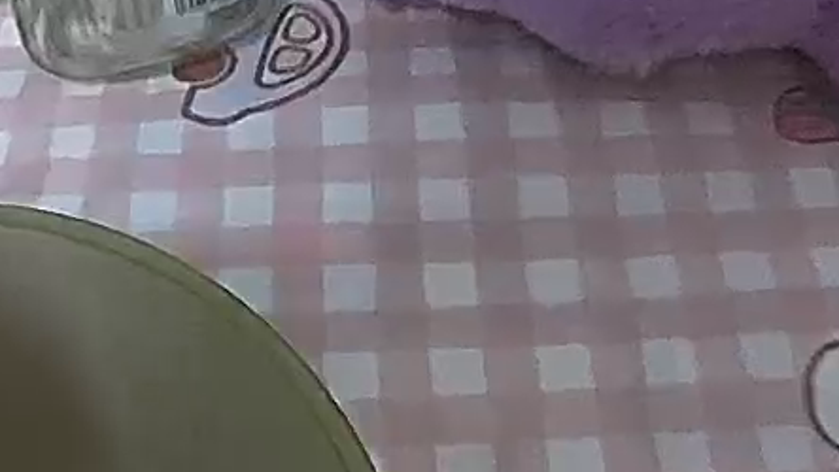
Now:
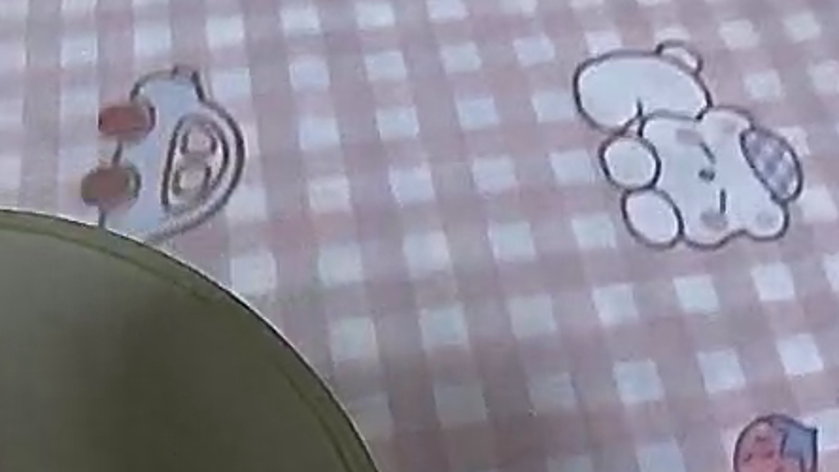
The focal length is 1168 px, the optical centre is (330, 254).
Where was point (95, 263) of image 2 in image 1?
moved
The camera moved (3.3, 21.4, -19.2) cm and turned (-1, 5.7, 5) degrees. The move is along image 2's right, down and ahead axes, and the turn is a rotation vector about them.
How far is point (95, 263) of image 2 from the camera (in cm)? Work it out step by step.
Same point in image 1: it moved, so can't triangulate
Estimated depth ≈ 14.4 cm
